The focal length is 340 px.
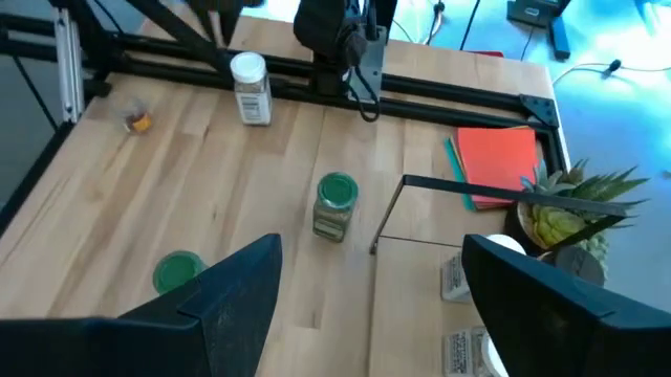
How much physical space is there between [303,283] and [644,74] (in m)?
2.433

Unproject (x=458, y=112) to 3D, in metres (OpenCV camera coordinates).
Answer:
(0.194, -0.128, 0.563)

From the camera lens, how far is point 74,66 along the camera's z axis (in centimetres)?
48.6

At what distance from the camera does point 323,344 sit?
390 millimetres

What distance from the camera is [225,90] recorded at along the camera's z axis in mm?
558

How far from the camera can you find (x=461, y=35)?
1928 mm

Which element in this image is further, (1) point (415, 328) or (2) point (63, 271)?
(2) point (63, 271)

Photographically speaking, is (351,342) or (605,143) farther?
(605,143)

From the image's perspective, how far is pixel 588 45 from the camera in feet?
6.586

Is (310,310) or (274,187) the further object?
(274,187)

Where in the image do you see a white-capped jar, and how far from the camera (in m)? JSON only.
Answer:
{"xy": [250, 89], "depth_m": 0.456}

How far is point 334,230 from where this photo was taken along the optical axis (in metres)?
0.410

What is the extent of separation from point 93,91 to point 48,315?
334 mm

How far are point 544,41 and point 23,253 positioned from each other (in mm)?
2421

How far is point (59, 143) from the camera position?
48.3 centimetres

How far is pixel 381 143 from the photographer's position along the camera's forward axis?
21.00 inches

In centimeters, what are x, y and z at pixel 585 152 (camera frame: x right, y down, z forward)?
(116.4, -17.7, 160.9)
